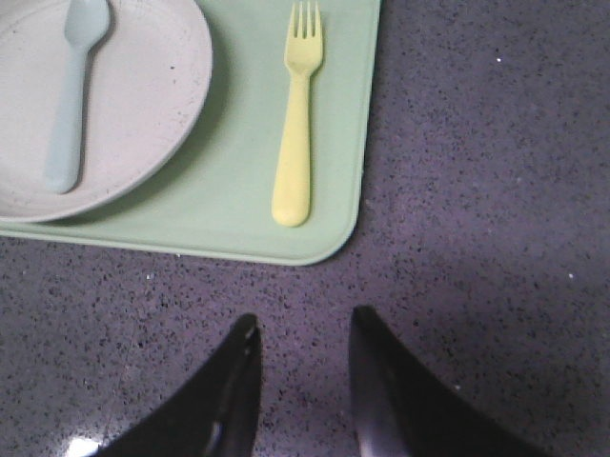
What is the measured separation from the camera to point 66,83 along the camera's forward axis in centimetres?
31.3

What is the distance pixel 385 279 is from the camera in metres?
0.260

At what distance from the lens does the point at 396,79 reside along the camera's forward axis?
30.8cm

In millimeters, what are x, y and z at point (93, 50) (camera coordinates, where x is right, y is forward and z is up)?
(-145, 329, 116)

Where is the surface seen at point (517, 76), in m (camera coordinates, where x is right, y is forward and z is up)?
(0.136, 0.300, 0.089)

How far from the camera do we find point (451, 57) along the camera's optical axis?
1.016ft

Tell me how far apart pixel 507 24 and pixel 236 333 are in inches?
11.97

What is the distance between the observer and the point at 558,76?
297mm

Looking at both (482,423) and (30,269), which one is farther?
(30,269)

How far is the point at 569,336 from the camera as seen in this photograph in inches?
9.51

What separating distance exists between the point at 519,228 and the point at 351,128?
0.374ft

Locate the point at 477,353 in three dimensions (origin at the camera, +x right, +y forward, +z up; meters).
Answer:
(0.090, 0.242, -0.070)

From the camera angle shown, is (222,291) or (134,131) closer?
(222,291)

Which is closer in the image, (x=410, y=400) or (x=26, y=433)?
(x=410, y=400)

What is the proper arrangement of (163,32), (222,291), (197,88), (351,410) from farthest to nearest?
1. (163,32)
2. (197,88)
3. (222,291)
4. (351,410)

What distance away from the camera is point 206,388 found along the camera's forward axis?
0.079 m

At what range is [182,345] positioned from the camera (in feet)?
0.844

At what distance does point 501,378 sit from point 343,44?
0.743 feet

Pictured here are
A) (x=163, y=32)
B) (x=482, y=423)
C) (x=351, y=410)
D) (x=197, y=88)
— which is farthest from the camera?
(x=163, y=32)

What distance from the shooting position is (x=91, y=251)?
0.282 m

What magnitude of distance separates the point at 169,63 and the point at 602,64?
0.282 meters

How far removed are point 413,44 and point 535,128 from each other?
96mm

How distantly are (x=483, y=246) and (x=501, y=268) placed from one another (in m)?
0.015
